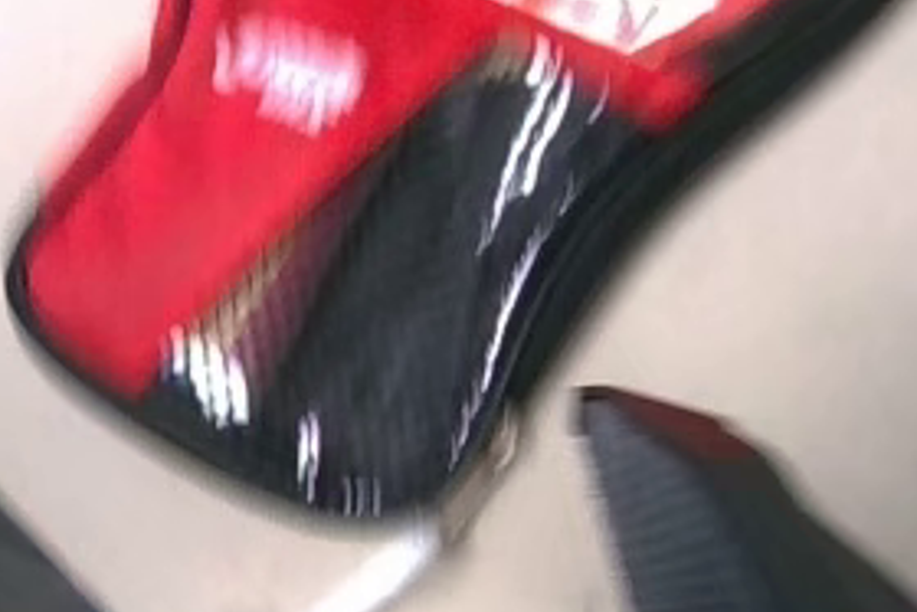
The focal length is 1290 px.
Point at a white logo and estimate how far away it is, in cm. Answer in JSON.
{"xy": [306, 73], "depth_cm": 32.0}
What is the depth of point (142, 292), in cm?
32.7
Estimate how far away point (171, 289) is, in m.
0.325
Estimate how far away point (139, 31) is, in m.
0.336
